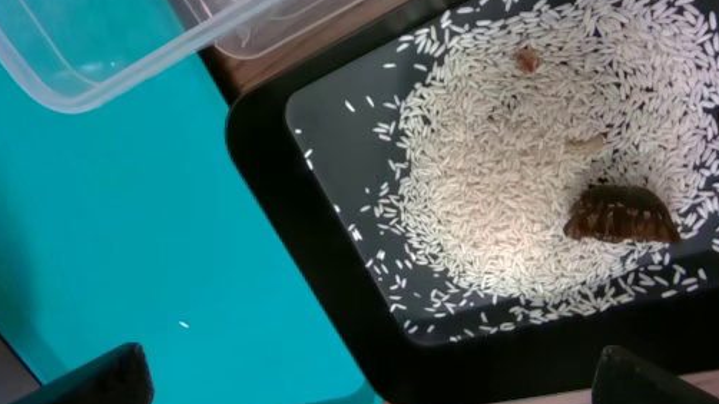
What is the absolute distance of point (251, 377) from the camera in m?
0.34

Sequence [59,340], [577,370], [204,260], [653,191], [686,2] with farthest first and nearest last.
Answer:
[59,340], [204,260], [577,370], [653,191], [686,2]

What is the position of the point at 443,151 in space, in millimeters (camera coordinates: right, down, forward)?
(40, -24, 221)

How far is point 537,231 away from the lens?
0.22 meters

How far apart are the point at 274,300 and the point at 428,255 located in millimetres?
108

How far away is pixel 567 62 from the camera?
18.9 centimetres

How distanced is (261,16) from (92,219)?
19.2cm

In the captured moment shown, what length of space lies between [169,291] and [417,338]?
17.2 centimetres

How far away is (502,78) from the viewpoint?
0.654 feet

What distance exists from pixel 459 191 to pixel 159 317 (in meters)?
0.24

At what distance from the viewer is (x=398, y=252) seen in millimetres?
254

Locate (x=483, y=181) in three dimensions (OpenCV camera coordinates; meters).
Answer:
(0.059, -0.010, 0.220)

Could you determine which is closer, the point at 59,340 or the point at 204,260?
the point at 204,260

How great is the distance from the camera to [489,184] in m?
0.22

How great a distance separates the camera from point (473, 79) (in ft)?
0.67

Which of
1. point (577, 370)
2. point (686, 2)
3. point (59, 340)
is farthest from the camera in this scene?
point (59, 340)

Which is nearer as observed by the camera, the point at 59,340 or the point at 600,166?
the point at 600,166

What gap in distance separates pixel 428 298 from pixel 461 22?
0.481 feet

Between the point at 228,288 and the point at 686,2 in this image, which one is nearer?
the point at 686,2

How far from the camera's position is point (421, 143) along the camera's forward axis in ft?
0.73

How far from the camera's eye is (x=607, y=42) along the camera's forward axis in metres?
0.18

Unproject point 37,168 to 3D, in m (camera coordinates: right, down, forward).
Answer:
(-0.211, -0.022, 0.307)

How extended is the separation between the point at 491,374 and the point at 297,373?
13.4cm
